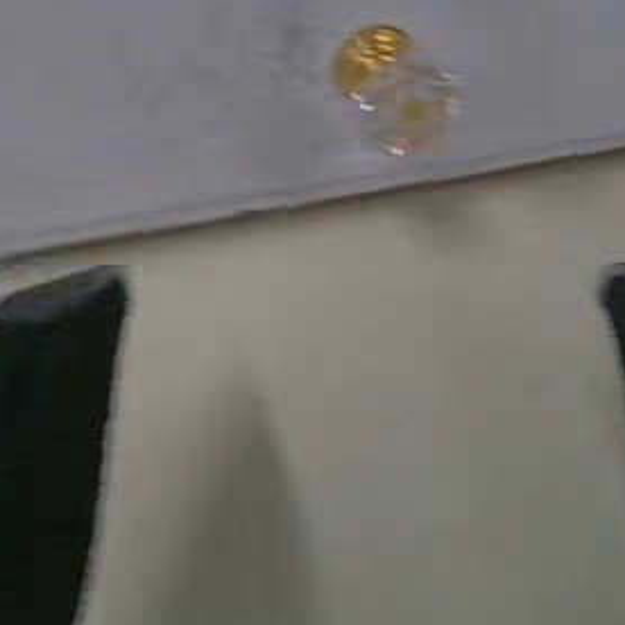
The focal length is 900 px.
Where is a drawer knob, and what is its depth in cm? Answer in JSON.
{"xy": [406, 98], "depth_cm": 15.4}
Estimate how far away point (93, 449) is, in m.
0.08
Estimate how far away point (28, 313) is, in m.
0.08
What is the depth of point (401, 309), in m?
0.15
